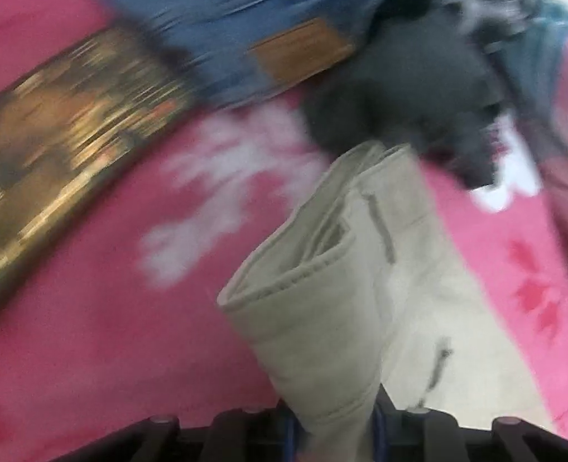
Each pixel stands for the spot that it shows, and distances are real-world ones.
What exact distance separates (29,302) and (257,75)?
0.175 meters

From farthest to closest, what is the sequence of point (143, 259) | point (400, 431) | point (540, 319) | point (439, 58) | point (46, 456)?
point (540, 319), point (439, 58), point (143, 259), point (46, 456), point (400, 431)

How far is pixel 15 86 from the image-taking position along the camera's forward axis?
165 millimetres

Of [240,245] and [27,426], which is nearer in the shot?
[27,426]

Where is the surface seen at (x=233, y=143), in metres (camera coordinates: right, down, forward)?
(-0.028, -0.049, 0.229)

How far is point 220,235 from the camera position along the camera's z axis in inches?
8.11

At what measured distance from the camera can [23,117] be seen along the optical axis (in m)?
0.164

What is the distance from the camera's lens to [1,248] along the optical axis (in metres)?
0.144

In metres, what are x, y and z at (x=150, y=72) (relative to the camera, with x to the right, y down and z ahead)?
(-0.072, -0.087, 0.207)

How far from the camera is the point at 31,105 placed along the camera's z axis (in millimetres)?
168

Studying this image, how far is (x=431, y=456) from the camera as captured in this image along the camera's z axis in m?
0.072

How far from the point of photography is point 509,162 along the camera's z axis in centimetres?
42.0

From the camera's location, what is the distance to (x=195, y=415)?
16.9cm

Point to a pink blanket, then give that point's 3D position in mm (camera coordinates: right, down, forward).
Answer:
(77, 357), at (-86, 48, 151)

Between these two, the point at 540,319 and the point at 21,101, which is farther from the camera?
the point at 540,319

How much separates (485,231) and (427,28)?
0.648 feet

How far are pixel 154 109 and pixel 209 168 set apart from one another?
0.044 m

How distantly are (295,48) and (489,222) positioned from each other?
0.796 feet
